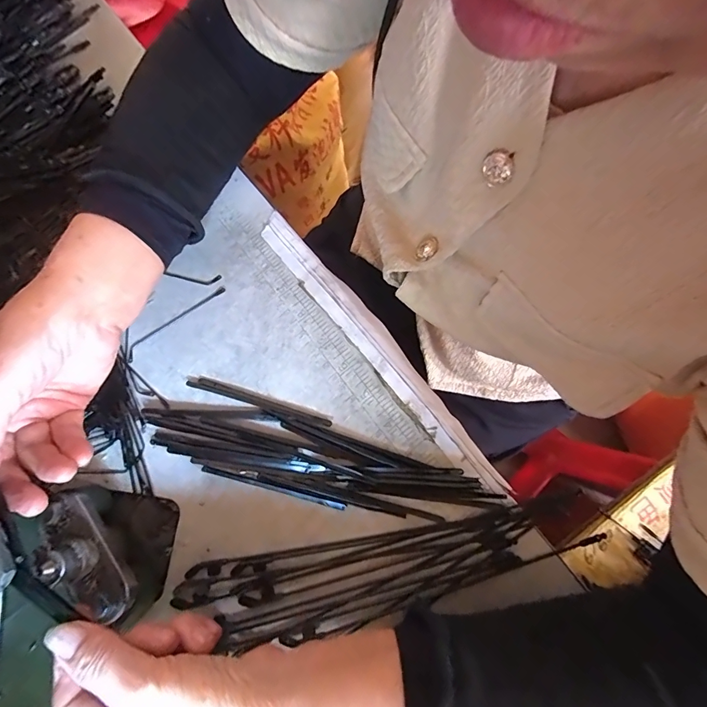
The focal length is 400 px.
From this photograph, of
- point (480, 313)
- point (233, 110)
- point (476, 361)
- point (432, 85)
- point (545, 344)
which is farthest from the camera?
point (476, 361)

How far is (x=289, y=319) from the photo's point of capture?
0.967ft

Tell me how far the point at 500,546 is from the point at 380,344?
0.486 ft

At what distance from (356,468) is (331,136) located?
58.0cm

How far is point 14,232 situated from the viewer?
314mm

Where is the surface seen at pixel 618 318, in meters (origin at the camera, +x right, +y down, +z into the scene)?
(0.125, -0.016, 0.189)

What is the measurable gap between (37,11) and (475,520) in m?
0.566

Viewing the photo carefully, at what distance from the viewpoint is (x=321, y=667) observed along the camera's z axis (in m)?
0.185

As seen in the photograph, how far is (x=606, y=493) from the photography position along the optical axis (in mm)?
652

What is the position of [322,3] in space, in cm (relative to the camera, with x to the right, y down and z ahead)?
(-1.8, -19.8, 22.6)

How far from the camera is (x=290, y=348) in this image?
0.290 metres

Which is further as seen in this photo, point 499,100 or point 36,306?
point 36,306

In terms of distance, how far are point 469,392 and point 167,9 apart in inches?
25.80

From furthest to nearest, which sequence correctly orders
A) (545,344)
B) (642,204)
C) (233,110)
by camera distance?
(233,110), (545,344), (642,204)

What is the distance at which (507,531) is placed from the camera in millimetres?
250

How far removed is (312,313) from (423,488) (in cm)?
14.3

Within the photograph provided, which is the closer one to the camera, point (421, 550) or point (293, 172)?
point (421, 550)

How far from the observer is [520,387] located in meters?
0.371

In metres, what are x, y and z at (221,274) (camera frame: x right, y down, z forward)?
(-0.101, -0.061, 0.307)

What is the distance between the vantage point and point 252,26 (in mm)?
246

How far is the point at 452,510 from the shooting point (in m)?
0.257

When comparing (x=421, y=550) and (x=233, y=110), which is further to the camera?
(x=233, y=110)

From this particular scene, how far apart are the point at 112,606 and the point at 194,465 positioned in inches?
3.39
